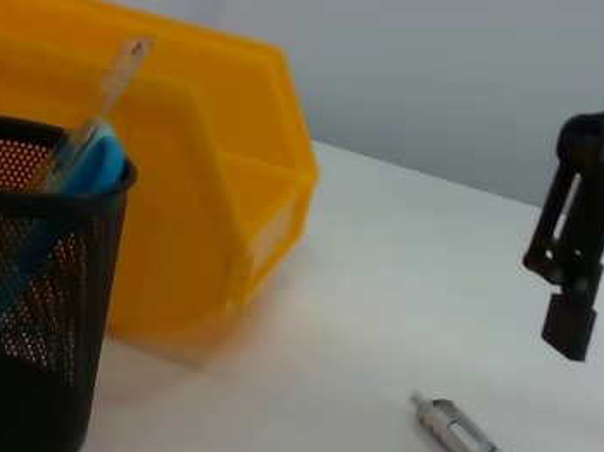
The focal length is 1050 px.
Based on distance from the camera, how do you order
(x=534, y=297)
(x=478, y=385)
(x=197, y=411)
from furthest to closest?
(x=534, y=297) > (x=478, y=385) > (x=197, y=411)

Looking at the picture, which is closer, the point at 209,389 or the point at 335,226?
the point at 209,389

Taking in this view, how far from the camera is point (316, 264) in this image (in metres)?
0.61

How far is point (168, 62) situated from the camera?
556 mm

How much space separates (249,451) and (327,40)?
0.57 m

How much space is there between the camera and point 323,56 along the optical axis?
0.92 metres

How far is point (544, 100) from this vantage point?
90.3 cm

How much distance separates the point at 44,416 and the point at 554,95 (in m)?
0.66

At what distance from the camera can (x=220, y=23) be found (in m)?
0.93

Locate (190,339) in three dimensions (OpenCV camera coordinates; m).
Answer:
(-0.051, 0.052, 0.483)

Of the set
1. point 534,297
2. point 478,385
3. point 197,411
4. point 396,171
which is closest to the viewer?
point 197,411

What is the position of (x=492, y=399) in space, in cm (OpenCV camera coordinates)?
(8.9, 8.1, 49.4)

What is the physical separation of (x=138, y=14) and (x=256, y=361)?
0.666ft

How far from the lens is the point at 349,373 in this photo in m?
0.49

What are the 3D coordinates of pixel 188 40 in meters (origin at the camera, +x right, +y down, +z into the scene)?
(-0.059, -0.097, 0.551)

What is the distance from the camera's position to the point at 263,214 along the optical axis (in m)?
0.47

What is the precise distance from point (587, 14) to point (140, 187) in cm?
55.6

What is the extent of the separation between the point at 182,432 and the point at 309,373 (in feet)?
0.29

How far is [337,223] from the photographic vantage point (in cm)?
69.0

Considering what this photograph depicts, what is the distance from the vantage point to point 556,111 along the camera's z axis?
2.966 feet

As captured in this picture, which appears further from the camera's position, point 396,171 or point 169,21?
point 396,171

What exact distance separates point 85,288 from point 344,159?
1.742 feet

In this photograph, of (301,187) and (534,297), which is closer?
(301,187)
